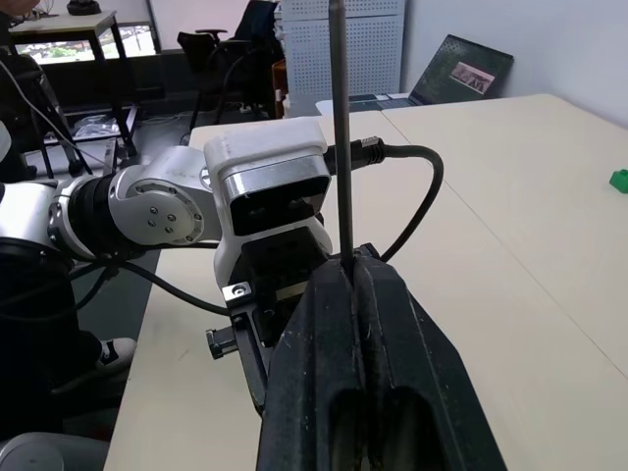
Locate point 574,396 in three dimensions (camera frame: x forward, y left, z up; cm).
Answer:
(28.2, -19.5, -11.7)

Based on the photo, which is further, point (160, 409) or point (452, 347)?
point (160, 409)

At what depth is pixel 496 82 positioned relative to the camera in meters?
0.910

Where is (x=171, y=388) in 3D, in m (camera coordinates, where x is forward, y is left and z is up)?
(0.305, 0.109, -0.119)

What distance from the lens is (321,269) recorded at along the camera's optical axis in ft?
0.273

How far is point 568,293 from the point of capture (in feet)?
1.185

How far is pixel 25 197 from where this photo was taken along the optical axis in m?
0.280

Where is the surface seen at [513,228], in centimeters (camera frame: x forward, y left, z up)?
(44.5, -23.7, 1.1)

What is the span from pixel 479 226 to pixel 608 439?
244 mm

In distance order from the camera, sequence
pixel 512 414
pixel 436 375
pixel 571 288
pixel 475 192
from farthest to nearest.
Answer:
pixel 475 192
pixel 571 288
pixel 512 414
pixel 436 375

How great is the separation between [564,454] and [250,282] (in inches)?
9.44

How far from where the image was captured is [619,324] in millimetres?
331

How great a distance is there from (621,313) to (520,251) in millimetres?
102

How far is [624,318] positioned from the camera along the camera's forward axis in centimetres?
33.6

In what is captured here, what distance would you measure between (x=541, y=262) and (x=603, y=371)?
127 millimetres

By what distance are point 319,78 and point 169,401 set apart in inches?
53.00

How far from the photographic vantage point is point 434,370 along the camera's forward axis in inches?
2.41

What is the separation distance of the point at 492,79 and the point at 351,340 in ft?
3.358

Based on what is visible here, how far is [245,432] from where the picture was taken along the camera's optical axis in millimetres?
276

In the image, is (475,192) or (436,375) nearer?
(436,375)

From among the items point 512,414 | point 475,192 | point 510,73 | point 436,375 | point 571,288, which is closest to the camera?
point 436,375

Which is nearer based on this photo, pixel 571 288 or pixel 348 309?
pixel 348 309

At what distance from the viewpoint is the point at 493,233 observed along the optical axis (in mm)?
440
